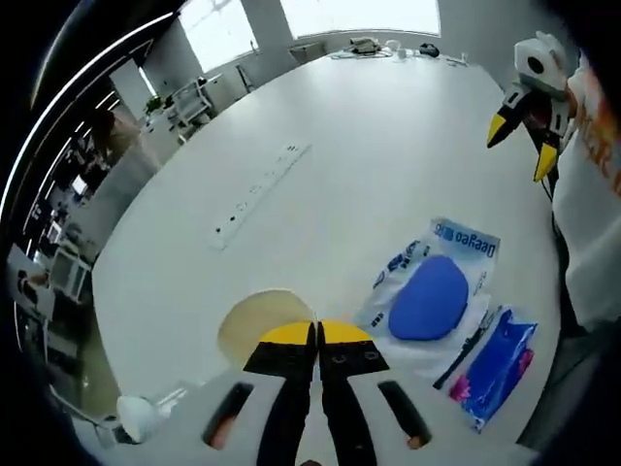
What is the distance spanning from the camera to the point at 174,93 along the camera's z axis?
1811 millimetres

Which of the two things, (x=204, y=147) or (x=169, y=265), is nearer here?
(x=169, y=265)

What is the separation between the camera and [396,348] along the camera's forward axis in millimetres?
163

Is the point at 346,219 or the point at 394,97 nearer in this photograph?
the point at 346,219

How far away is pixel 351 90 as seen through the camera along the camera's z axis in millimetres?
558

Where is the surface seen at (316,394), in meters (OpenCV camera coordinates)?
(0.000, 0.179, 0.172)

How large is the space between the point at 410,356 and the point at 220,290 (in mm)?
260

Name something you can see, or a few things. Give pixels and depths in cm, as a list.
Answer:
- white table (320, 146): 39.9 cm
- pale cream paper cup (264, 318): 11.3 cm

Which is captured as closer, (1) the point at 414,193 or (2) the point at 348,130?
(1) the point at 414,193

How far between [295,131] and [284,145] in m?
0.06

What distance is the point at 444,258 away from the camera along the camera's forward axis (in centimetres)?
20.9

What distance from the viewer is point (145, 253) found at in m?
0.36

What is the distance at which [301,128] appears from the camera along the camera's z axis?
46.1 centimetres

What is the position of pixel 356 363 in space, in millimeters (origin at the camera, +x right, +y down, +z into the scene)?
(15, 51, 66)

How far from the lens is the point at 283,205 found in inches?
12.98

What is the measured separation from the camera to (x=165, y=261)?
0.33m

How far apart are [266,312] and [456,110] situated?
0.66m

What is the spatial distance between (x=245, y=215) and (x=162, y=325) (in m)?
0.26
